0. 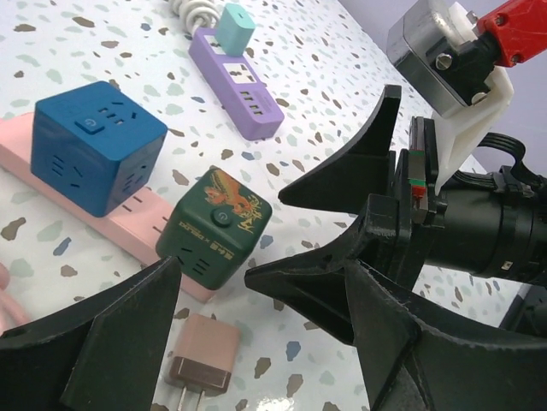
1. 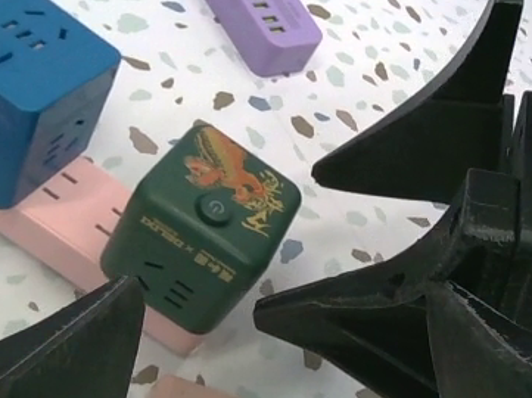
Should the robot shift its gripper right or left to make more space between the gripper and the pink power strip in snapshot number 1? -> Right.
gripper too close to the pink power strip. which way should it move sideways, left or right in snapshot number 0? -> Right.
